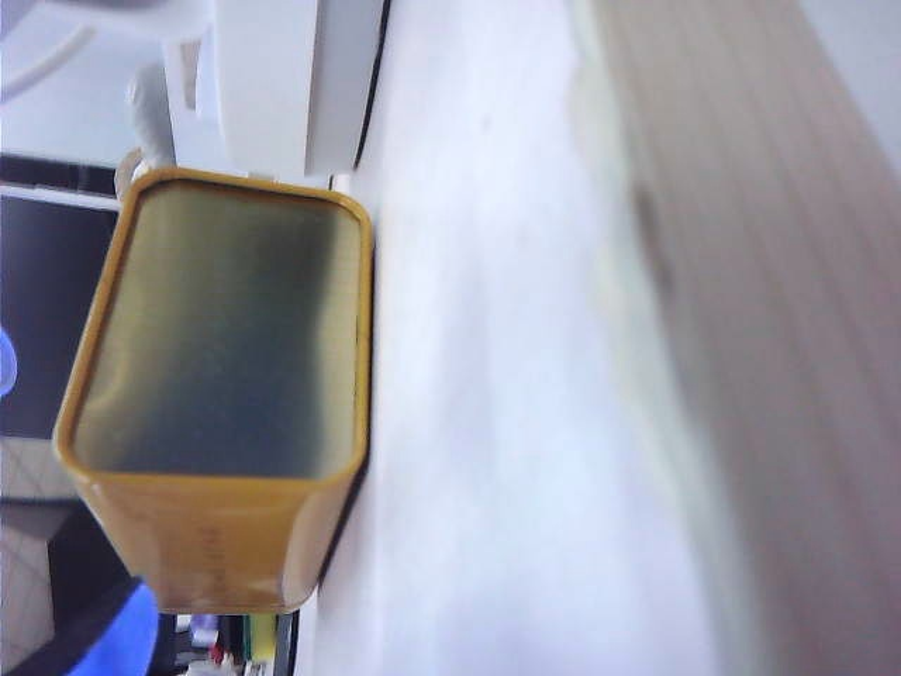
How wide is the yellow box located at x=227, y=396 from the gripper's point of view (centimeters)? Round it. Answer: Approx. 6 cm.
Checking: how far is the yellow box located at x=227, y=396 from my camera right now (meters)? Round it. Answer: Approx. 0.13 m.
